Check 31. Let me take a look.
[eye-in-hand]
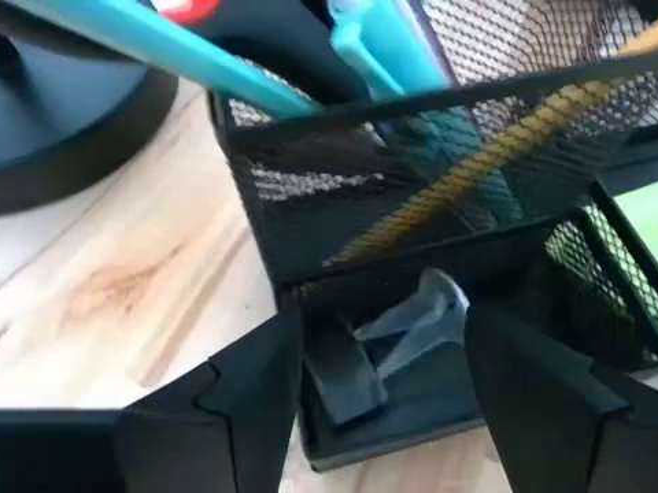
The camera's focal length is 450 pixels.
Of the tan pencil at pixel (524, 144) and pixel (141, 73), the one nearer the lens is the tan pencil at pixel (524, 144).
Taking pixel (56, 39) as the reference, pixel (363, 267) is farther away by 7 cm.
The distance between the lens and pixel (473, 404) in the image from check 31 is 14 cm.
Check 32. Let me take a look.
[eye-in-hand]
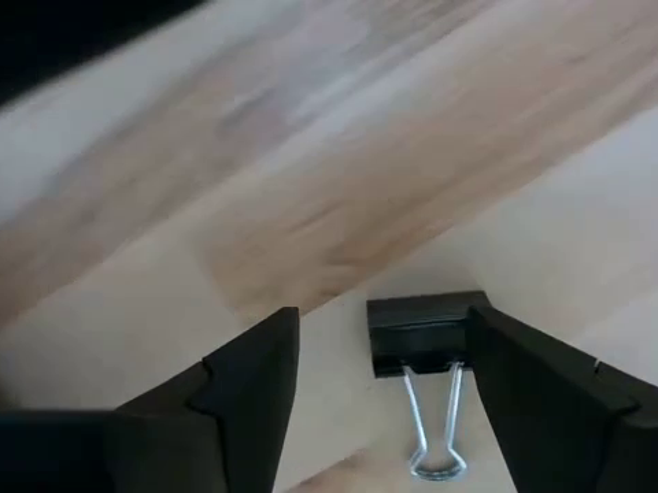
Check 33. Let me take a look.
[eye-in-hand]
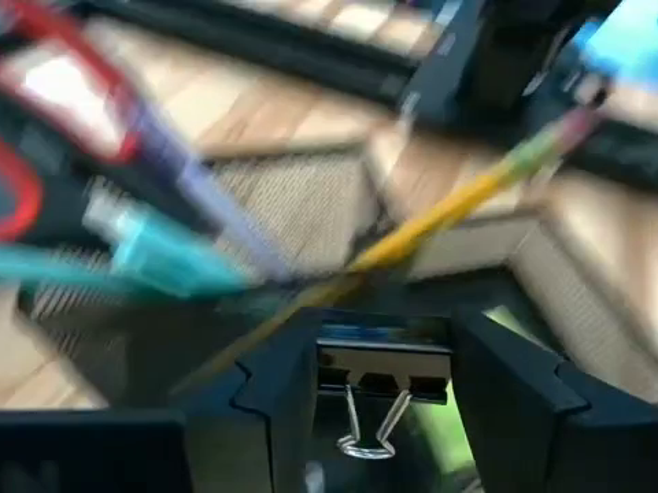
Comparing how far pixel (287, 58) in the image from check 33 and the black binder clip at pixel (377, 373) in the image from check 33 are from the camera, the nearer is the black binder clip at pixel (377, 373) in the image from check 33.
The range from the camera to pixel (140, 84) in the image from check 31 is 21 cm.
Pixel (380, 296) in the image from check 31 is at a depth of 15 cm.
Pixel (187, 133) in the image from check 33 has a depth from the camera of 32 cm.
